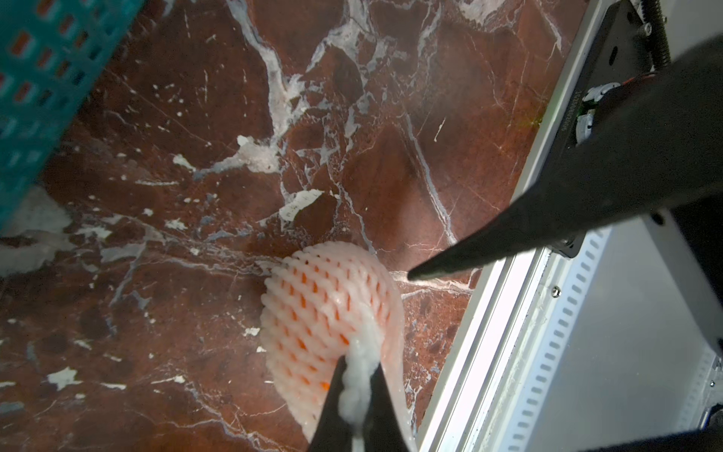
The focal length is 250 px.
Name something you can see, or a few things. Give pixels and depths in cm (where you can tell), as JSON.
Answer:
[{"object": "bench", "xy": [195, 118], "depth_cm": 12.3}, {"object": "netted orange", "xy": [312, 310], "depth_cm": 9.7}, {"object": "foam net", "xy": [362, 352]}]

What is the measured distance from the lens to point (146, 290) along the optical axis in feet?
0.409

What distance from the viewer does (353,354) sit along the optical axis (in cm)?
8.5

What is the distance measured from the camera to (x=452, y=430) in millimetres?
211

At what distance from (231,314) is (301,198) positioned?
71 mm

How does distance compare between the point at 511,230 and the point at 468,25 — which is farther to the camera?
the point at 468,25

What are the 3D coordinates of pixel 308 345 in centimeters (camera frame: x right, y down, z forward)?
(-1.9, 4.3, 9.5)

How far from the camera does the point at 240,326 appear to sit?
0.467 feet

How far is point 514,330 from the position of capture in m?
0.223

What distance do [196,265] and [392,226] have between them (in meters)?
0.114

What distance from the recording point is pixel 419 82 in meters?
0.163

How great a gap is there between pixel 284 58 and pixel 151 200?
0.308 ft

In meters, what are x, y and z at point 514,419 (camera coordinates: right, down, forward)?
(0.143, 0.169, 0.235)

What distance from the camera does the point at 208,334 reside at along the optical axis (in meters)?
0.137

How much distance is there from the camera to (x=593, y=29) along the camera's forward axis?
0.698 ft

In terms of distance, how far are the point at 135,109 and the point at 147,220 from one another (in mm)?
48

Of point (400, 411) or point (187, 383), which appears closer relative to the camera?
point (400, 411)
